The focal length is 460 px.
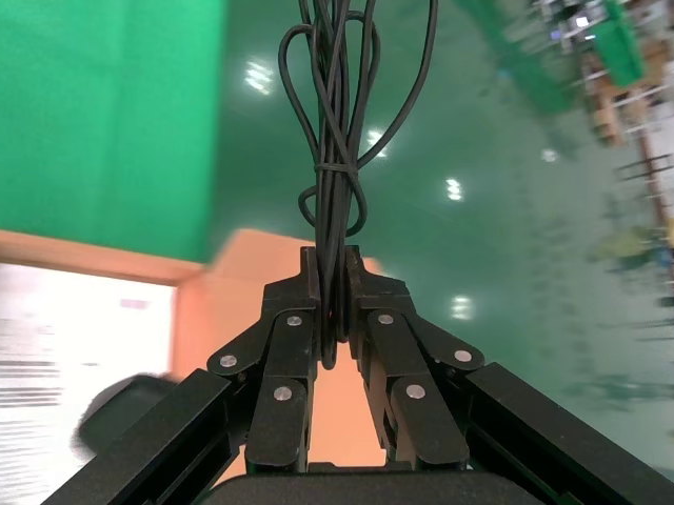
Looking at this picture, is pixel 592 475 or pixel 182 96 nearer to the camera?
pixel 592 475

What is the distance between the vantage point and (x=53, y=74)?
0.384 m

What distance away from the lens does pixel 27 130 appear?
1.179 feet

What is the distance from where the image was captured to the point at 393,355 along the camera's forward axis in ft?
0.335

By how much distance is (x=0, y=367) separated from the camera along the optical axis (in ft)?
1.019

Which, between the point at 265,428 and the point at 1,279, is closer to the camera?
the point at 265,428

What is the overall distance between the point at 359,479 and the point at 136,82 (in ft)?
1.557

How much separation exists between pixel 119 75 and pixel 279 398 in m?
0.447

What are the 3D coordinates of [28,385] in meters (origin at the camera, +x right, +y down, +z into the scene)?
(-0.229, 0.099, 0.322)

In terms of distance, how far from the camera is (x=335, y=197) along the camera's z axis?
0.463 ft

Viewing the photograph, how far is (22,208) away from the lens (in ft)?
1.131

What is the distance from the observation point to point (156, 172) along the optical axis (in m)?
0.440

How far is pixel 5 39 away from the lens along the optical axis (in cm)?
36.0

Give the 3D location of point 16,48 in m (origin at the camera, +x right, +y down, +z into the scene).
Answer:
(-0.270, -0.172, 0.365)

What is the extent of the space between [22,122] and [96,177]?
70 millimetres

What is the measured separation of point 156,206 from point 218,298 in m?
0.119

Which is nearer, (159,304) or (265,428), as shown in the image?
(265,428)

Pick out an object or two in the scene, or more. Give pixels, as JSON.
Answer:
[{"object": "cord", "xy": [335, 137]}]
